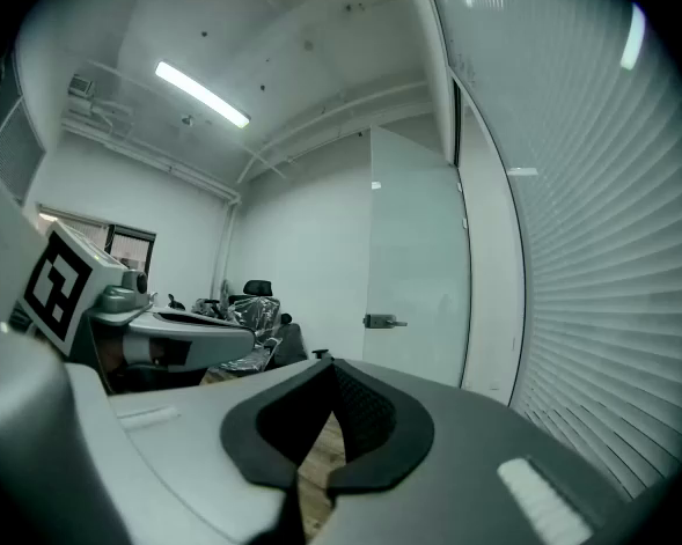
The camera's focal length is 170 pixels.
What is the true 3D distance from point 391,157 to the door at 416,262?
Roughly 2.1 ft
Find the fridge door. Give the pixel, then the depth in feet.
Fridge door not visible
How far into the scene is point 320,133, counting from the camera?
Roughly 5.9 ft
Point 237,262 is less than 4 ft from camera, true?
No
